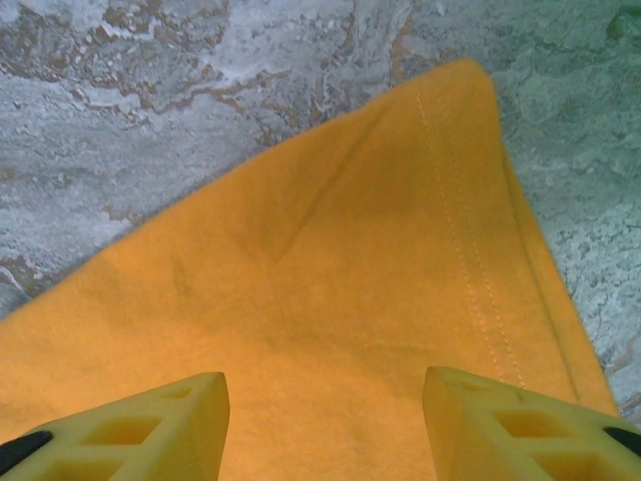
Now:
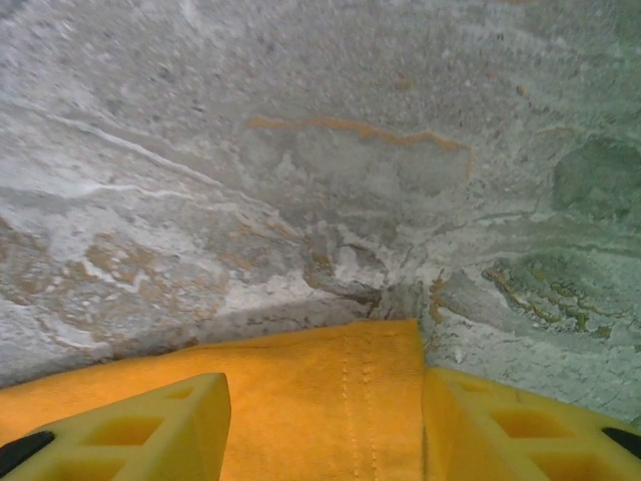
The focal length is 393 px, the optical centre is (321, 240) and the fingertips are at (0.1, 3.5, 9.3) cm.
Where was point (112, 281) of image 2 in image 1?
[130, 35]
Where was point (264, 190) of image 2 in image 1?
out of view
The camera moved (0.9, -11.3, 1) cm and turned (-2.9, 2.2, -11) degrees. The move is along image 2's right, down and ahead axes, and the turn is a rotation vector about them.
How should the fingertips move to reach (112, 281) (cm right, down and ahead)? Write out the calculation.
In image 1: (130, 35)
Lens distortion: small
With the camera's turn undone = (130, 35) rotated by (2.9, -2.2, 11) degrees = (152, -31)
Shift in y = -31 - 281 = -312 px
Pixels from centre = -31 - 240 = -271 px
Depth = (focal length * move down - pixels from centre * move ahead) / shift = (393 * (-11.3) - (-271) * 1) / (-312) = (-4440.9 - (-271)) / (-312) = -4169.9 / (-312) = 13.4 cm
Right of the camera = (x - centre x) * depth / focal length = (112 - 321) * 13.4 / 393 = -7.1 cm
Down from the camera = (y - centre y) * depth / focal length = (281 - 240) * 13.4 / 393 = 1.4 cm
Offset = (right, down, depth) - fingertips = (-7.1, 1.4, 13.4) - (0.1, 3.5, 9.3) = (-7.2, -2.1, 4.1) cm
If I closed now, would that point be between the fingertips? no
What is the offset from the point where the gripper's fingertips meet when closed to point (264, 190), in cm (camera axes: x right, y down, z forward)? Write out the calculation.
In image 1: out of view, so can't triangulate
Estimated depth: about 12.2 cm
Right of the camera = (x - centre x) * depth / focal length = (264 - 321) * 12.2 / 393 = -1.8 cm
Down from the camera = (y - centre y) * depth / focal length = (190 - 240) * 12.2 / 393 = -1.6 cm
Offset = (right, down, depth) - fingertips = (-1.8, -1.6, 12.2) - (0.1, 3.5, 9.3) = (-1.9, -5.1, 2.9) cm
If I closed now, would that point be between the fingertips? no
